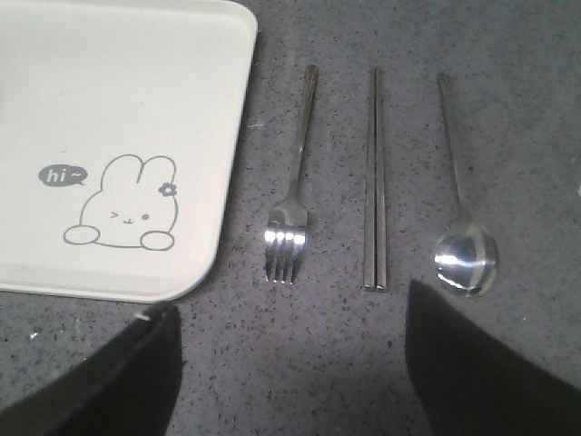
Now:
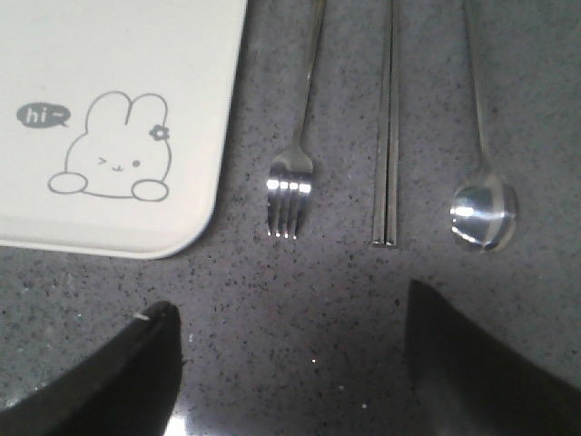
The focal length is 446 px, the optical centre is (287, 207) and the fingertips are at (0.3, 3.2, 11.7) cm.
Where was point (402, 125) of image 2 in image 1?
[387, 182]
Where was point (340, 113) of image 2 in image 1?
[331, 172]
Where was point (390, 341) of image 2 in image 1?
[385, 382]
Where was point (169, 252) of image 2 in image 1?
[172, 295]
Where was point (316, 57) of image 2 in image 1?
[309, 124]
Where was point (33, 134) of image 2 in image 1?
[52, 192]
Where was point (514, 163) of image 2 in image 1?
[491, 214]
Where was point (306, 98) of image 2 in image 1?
[300, 158]
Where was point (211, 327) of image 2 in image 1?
[210, 370]
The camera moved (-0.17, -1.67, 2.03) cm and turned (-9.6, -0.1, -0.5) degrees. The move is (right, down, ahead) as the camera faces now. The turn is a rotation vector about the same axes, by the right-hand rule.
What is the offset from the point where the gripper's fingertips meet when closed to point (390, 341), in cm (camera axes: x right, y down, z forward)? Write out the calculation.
Same point in image 1: (385, 382)
Lens distortion: small
With the camera's turn undone = (385, 382) rotated by (9.6, 0.1, 0.5) degrees = (380, 301)
Disparity in y = 301 - 341 = -40 px
Pixels from centre = 301 - 207 = 94 px
Depth = (focal length * move down - pixels from centre * move ahead) / disparity = (446 * (-1.67) - 94 * 2.03) / (-40) = (-744.82 - 190.82) / (-40) = -935.64 / (-40) = 23.4 cm
Right of the camera = (x - centre x) * depth / focal length = (390 - 287) * 23.4 / 446 = 5.4 cm
Down from the camera = (y - centre y) * depth / focal length = (341 - 207) * 23.4 / 446 = 7.0 cm
From the fingertips = (right, down, depth) - fingertips = (5.4, 7.0, 23.4) - (0.3, 3.2, 11.7) = (5.1, 3.8, 11.7) cm
Between the fingers? no
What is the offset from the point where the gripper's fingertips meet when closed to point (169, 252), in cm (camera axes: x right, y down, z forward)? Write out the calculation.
Same point in image 1: (172, 295)
Lens distortion: small
With the camera's turn undone = (172, 295) rotated by (9.6, 0.1, 0.5) degrees = (175, 218)
Disparity in y = 218 - 252 = -34 px
Pixels from centre = 218 - 207 = 11 px
Depth = (focal length * move down - pixels from centre * move ahead) / disparity = (446 * (-1.67) - 11 * 2.03) / (-34) = (-744.82 - 22.33) / (-34) = -767.15 / (-34) = 22.6 cm
Right of the camera = (x - centre x) * depth / focal length = (169 - 287) * 22.6 / 446 = -6.0 cm
Down from the camera = (y - centre y) * depth / focal length = (252 - 207) * 22.6 / 446 = 2.3 cm
From the fingertips = (right, down, depth) - fingertips = (-6.0, 2.3, 22.6) - (0.3, 3.2, 11.7) = (-6.3, -0.9, 10.9) cm
Between the fingers? no
